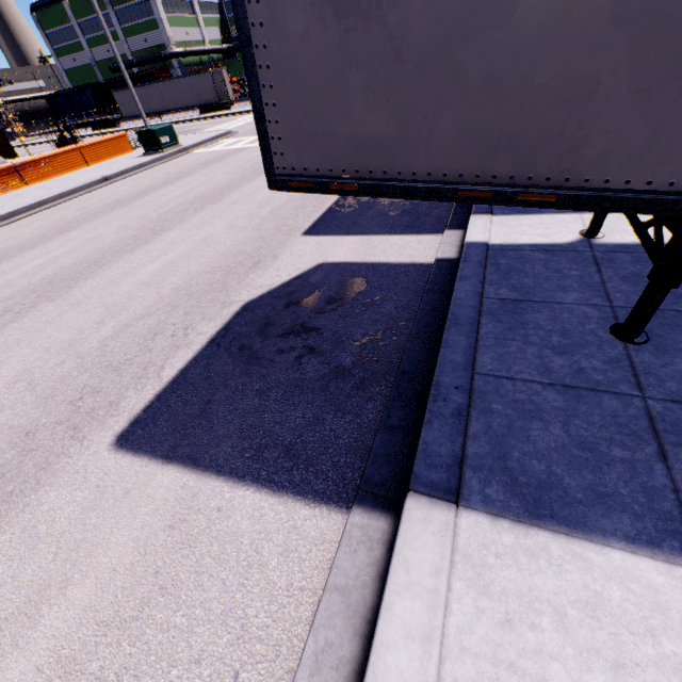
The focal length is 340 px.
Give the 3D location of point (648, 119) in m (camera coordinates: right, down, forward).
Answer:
(1.88, -1.35, 2.08)

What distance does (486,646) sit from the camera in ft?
5.65

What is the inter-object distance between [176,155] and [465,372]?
20.4m

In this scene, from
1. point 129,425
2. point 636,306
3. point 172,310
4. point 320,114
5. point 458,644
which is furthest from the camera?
point 172,310

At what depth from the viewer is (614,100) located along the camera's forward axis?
2.08 metres

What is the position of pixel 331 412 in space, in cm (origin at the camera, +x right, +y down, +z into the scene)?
(-9, 71, 335)

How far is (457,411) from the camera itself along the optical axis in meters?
2.79

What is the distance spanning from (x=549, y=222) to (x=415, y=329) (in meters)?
3.08

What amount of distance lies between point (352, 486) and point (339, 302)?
2.73 m

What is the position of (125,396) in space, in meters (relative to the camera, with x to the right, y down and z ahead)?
(-2.52, 0.65, 3.98)

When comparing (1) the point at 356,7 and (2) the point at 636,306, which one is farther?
(2) the point at 636,306

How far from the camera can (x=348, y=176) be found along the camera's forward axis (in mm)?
2930

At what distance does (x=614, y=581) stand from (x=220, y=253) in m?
7.11

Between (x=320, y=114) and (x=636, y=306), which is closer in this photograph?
(x=320, y=114)

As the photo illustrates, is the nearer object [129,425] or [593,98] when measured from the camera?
[593,98]

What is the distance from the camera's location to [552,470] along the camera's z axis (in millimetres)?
2340

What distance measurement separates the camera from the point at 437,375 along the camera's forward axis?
3.12 m

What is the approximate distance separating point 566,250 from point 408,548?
14.0 ft

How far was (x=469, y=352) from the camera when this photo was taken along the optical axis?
329 centimetres

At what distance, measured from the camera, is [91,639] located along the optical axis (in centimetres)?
221

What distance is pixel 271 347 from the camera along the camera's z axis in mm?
4281

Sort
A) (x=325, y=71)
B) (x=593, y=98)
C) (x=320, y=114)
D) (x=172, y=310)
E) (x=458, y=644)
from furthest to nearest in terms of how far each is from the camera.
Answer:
(x=172, y=310) > (x=320, y=114) > (x=325, y=71) > (x=593, y=98) > (x=458, y=644)

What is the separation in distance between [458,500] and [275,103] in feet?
10.8
